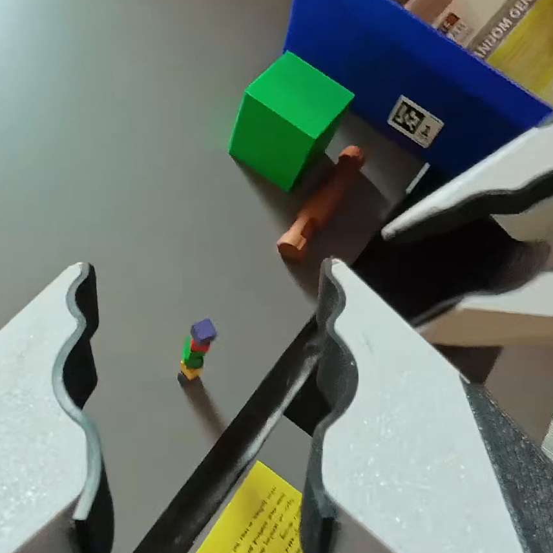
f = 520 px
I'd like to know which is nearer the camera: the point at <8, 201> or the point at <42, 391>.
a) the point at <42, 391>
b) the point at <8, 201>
a

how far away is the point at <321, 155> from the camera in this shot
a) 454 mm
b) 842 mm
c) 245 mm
a

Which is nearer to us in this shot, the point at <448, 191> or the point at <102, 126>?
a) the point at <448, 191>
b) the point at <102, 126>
a

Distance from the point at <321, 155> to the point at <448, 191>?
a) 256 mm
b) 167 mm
a

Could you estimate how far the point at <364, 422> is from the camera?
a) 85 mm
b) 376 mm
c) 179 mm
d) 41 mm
a

